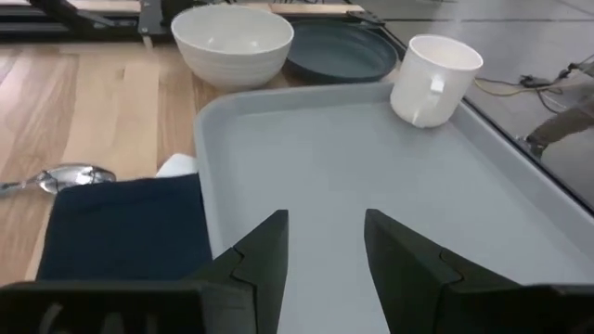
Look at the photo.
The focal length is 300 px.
Prompt: which way does the dark navy napkin near (126,233) move in the image to get to the mug near (421,110), up or down?
Response: up

Prompt: Does the dark navy napkin near (126,233) appear to the left or to the right of the tray near (310,151) in the frame?
Response: left

Prompt: The gripper should line up with the mug near (421,110); which way should it move sideways?
Response: right

Prompt: Compared to the tray near (310,151), is the dark navy napkin near (126,233) down or up on screen?
Response: down

Prompt: Benchmarked against the dark navy napkin near (126,233), is the mug near (421,110) farther or closer from the viewer's standpoint?
Response: farther

